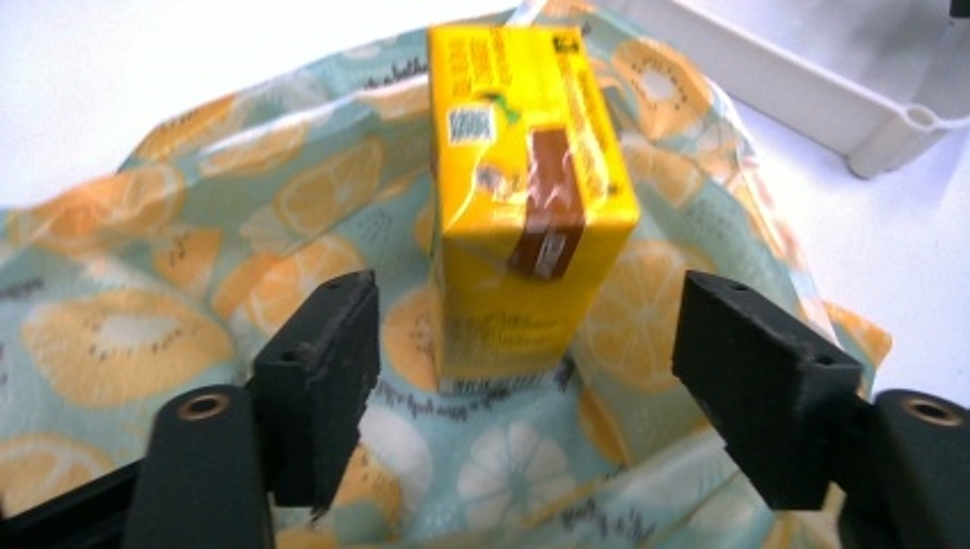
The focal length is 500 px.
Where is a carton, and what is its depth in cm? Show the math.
Position in the image: (527, 186)
Edge pixels: (439, 204), (635, 197)
Size in pixels = √((635 − 439)² + (204 − 197)²) = 196 px
Real size ≈ 3.9 cm
Distance from the camera = focal length × real size / size in pixels = 500 × 3.9 / 196 = 9.9 cm
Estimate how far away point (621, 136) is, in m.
0.19
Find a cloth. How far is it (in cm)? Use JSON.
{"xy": [172, 284], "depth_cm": 16.7}
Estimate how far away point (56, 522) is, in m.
0.06
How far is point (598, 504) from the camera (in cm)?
10.3
